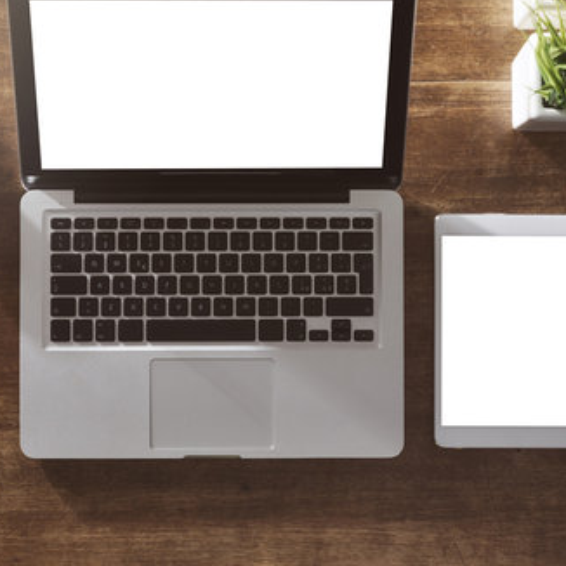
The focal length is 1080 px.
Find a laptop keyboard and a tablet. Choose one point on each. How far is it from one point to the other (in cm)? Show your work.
Laptop keyboard: at (212, 280), depth ≈ 90.7 cm
Tablet: at (513, 330), depth ≈ 92.0 cm
Gap across the image ≈ 26.0 cm
Depth gap = 92.0 - 90.7 = 1.3 cm
Total distance = √(gap across the image² + depth gap²) = √(26.0² + 1.3²) = 26.0 cm
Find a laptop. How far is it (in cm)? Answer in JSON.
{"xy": [212, 217], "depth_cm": 90.8}
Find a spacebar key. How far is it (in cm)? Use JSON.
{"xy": [200, 330], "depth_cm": 90.6}
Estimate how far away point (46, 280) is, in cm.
90.6
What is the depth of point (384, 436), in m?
0.910
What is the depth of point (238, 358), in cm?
90.7
